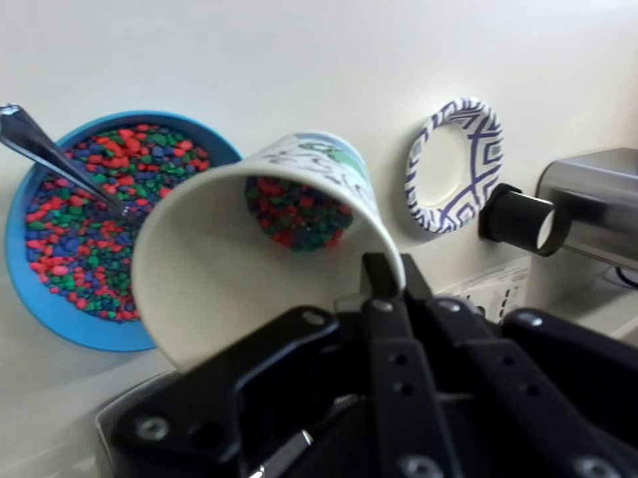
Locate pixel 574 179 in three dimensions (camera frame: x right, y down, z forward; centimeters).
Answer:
(32.8, -7.7, 64.5)

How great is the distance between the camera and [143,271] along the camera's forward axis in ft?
0.497

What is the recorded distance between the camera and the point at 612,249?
2.004ft

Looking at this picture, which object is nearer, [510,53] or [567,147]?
[510,53]

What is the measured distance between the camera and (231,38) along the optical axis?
38.2 centimetres

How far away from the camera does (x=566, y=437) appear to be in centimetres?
7.5

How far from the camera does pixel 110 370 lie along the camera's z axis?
42.2 cm

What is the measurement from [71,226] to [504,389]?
1.023 ft

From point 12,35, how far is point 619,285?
3.054 ft

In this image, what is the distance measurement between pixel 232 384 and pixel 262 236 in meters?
0.119

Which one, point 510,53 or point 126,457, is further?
point 510,53

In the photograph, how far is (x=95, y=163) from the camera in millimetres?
315

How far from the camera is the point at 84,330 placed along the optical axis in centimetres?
33.7

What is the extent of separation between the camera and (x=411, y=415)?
8.1 centimetres

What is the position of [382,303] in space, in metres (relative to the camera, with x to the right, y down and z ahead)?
(0.017, 0.018, 0.134)

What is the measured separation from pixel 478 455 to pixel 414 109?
46.4 centimetres

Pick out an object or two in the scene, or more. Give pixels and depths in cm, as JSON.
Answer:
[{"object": "bowl", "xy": [67, 330], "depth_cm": 32.4}, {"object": "spoon", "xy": [44, 149], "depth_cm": 26.6}]

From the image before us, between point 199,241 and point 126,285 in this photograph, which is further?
point 126,285
